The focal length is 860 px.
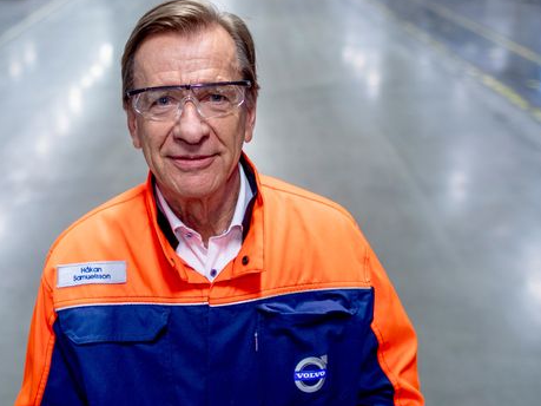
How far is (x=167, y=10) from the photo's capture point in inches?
74.2

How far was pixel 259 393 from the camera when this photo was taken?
6.55 feet

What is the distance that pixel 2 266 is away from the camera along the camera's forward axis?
6.15 meters

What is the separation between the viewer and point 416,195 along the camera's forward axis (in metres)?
7.76

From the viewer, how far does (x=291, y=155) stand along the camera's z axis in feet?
29.2

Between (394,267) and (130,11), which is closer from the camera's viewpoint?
(394,267)

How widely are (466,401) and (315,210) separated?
2831 mm

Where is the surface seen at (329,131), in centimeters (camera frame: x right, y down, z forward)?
(66, -80, 978)

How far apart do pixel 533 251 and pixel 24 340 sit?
3.79m

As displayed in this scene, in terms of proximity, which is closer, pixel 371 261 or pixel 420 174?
pixel 371 261

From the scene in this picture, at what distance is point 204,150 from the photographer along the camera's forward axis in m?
1.94

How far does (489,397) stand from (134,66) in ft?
11.2

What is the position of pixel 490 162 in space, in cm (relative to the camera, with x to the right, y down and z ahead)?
(219, -40, 879)

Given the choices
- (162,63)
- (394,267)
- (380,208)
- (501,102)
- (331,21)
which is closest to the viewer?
(162,63)

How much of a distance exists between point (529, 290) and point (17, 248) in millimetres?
3731

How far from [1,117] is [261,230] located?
8950mm

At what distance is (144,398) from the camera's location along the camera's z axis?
6.38 ft

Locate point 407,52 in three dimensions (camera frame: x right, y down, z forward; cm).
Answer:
(227, -251, 1466)

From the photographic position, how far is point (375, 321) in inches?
83.6

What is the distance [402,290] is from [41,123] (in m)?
5.71

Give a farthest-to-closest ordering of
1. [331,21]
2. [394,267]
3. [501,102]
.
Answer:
[331,21] > [501,102] > [394,267]

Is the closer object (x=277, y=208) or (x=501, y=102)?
(x=277, y=208)

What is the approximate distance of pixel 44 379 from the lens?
1.98 m
